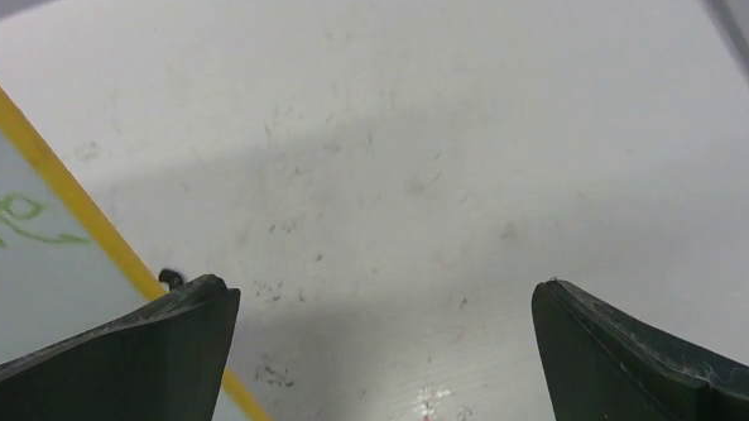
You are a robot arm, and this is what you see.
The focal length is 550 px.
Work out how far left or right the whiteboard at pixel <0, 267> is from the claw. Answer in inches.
Left 5.6 in
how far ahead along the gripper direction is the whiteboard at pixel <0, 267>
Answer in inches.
1.3 in
